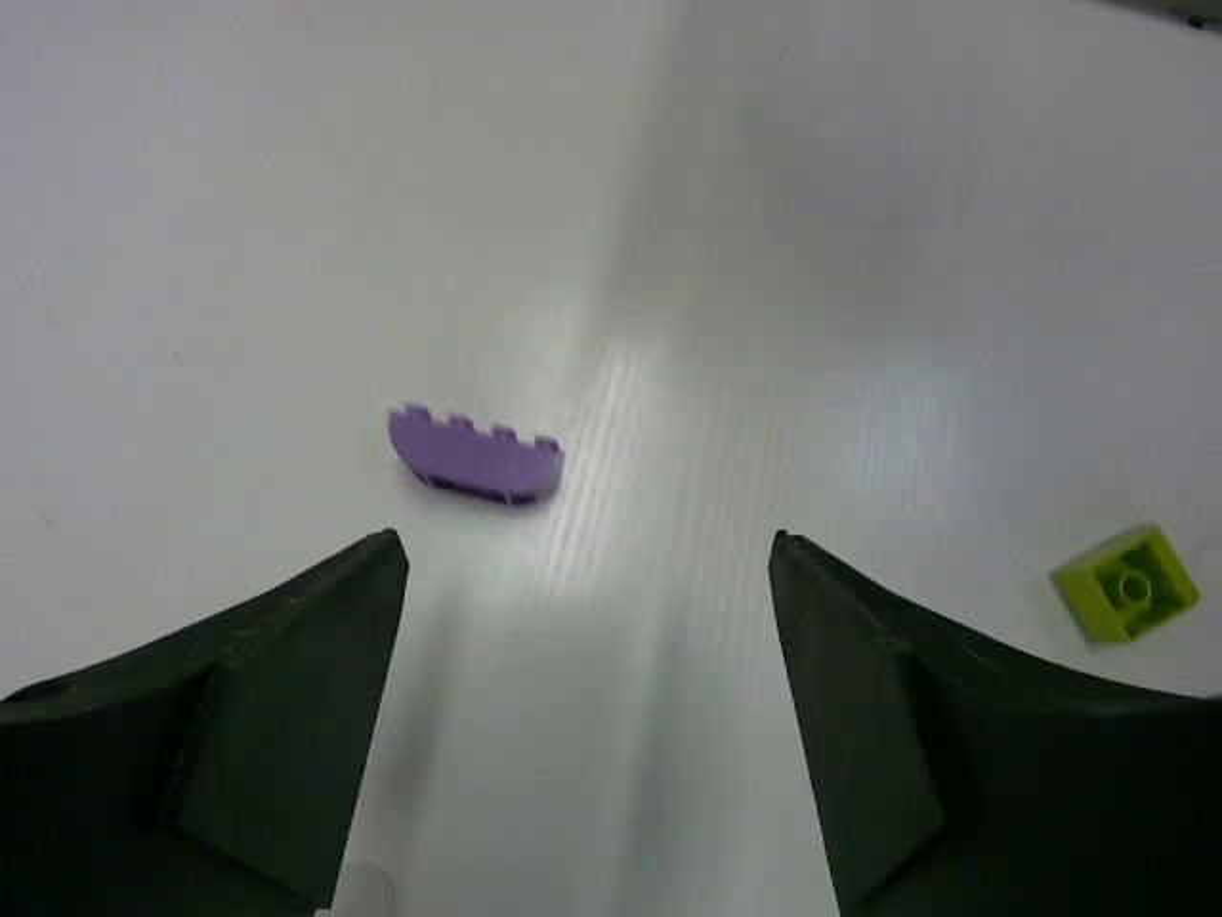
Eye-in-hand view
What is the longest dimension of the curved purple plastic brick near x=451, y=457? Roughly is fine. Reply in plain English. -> The longest side of the curved purple plastic brick near x=451, y=457 is approximately 63 millimetres.
